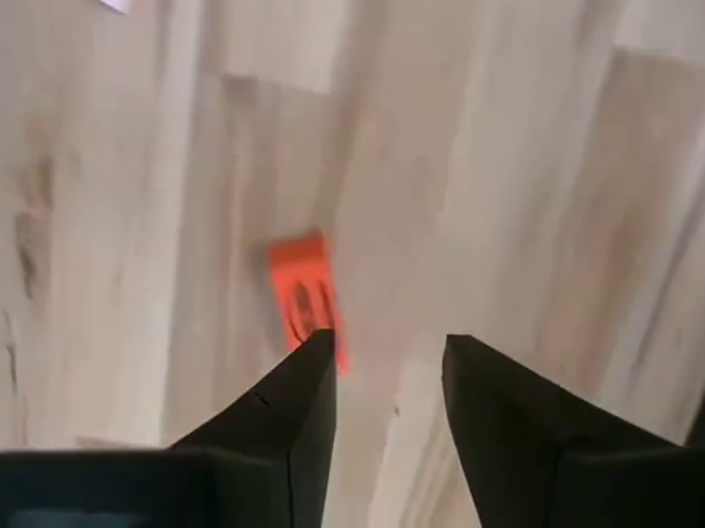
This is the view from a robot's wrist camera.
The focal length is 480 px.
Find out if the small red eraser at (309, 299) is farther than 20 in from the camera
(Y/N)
N
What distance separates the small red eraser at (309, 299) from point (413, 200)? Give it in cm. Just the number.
5.0
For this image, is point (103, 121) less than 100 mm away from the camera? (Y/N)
N
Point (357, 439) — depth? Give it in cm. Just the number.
18.8
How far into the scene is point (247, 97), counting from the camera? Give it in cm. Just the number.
15.6
